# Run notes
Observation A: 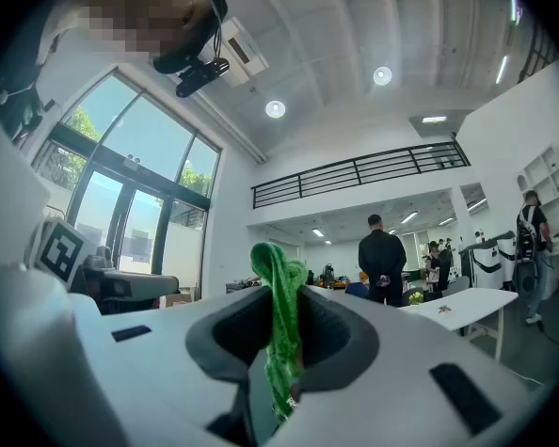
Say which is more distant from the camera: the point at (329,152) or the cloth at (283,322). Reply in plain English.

The point at (329,152) is further.

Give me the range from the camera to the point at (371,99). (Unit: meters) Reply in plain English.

2.94 m, roughly.

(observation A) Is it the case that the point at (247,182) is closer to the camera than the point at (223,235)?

No

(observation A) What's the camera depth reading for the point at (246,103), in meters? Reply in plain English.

Estimated at 3.22 m.

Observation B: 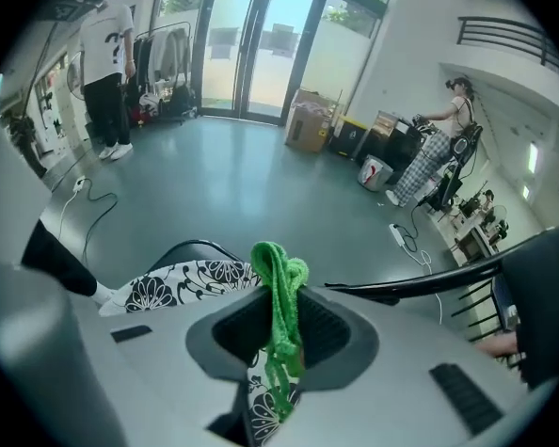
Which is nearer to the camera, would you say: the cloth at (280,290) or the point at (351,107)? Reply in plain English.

It looks like the cloth at (280,290) is nearer.

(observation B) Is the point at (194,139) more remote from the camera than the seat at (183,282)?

Yes

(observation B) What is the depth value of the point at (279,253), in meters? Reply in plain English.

About 0.11 m from the camera.

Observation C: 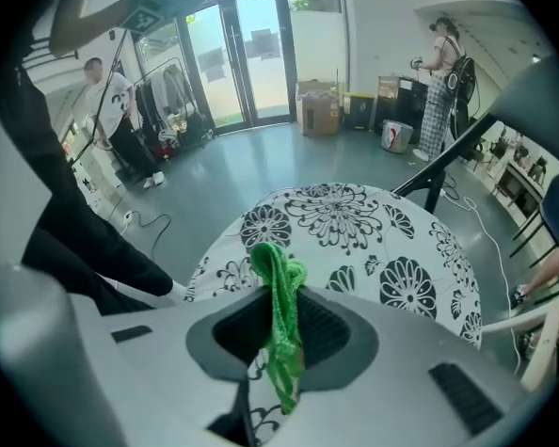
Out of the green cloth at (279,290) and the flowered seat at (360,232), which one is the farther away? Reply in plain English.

The flowered seat sits farther back.

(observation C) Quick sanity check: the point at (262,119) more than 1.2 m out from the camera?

Yes

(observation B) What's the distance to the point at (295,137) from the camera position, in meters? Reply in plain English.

About 1.60 m.

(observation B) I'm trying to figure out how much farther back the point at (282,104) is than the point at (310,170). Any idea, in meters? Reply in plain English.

by 0.50 m

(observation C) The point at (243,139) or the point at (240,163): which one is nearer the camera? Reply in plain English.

The point at (240,163) is nearer.

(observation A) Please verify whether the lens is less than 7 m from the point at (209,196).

Yes

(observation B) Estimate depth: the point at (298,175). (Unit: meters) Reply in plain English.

Roughly 1.30 m.

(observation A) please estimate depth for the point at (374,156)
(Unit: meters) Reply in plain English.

That's 2.90 m.

